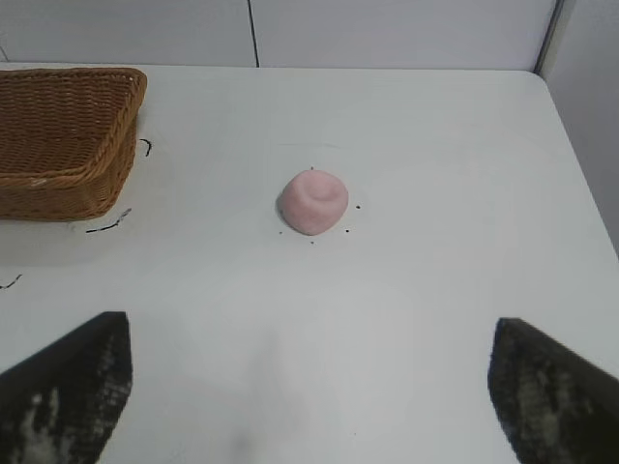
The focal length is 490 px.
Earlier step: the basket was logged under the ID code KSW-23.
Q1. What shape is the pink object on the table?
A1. It is roughly round, with a slightly uneven outline.

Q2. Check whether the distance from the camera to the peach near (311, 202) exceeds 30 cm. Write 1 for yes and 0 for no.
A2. 1

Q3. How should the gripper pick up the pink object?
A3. Close the fingers gently around its sides and avoid squeezing hard, in case it is soft.

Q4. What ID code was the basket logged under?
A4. The basket was logged under the ID code KSW-23.

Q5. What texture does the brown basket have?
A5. A woven, wicker-like texture

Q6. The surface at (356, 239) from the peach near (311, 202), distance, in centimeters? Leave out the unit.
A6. 5.7

